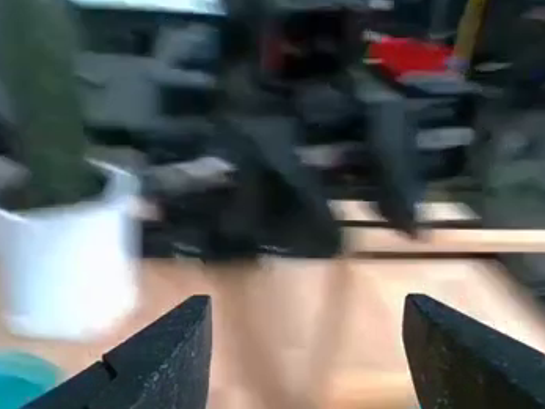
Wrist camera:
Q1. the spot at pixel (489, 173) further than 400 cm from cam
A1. no

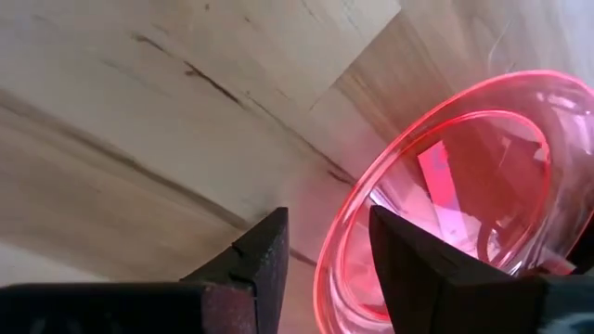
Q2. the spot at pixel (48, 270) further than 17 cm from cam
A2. no

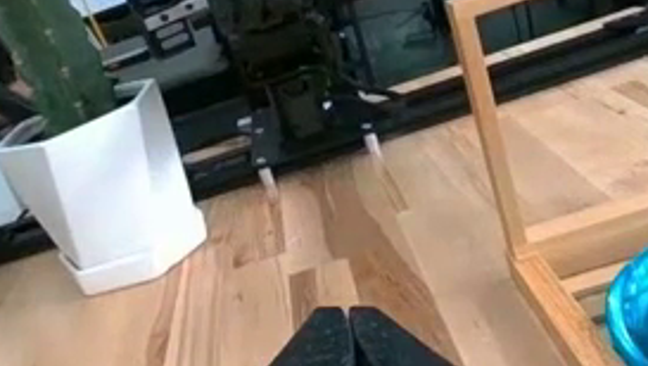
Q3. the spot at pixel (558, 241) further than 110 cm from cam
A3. no

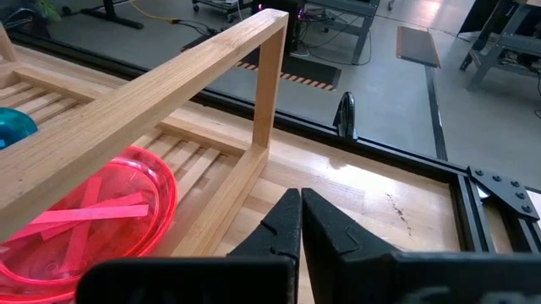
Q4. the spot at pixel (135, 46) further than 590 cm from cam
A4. no

